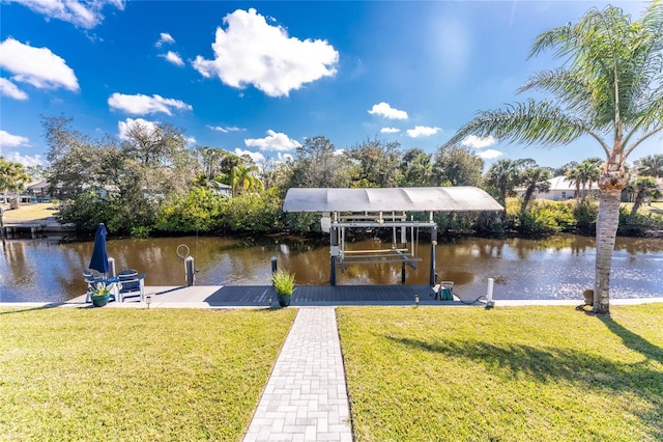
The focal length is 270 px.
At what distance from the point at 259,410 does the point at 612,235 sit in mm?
8183

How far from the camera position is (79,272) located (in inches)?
492

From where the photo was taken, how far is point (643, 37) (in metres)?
5.71

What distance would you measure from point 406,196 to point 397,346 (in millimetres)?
5672

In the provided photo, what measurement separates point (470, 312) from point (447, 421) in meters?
4.06

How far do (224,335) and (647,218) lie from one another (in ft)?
110

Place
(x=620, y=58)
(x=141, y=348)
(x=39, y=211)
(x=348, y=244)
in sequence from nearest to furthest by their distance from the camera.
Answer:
1. (x=141, y=348)
2. (x=620, y=58)
3. (x=348, y=244)
4. (x=39, y=211)

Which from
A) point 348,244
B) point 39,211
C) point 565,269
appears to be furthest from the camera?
point 39,211

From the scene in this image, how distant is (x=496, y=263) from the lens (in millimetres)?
14188

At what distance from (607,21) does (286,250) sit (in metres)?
16.6

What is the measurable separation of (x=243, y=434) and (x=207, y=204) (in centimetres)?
2515

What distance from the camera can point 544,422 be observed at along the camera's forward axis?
309cm

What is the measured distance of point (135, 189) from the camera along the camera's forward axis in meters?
22.9

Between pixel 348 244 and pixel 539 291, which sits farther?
pixel 348 244

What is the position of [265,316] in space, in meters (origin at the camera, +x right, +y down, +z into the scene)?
(-1.54, 2.25, 6.40)

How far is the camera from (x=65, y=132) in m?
22.1

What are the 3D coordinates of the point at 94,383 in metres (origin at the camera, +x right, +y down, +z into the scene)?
(-3.25, 2.22, 3.75)

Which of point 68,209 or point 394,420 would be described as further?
point 68,209

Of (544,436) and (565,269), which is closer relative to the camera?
(544,436)

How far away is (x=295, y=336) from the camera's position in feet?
17.7

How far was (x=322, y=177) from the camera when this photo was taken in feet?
72.4

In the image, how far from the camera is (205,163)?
49625 millimetres

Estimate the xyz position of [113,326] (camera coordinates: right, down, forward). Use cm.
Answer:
(-458, 221, 574)
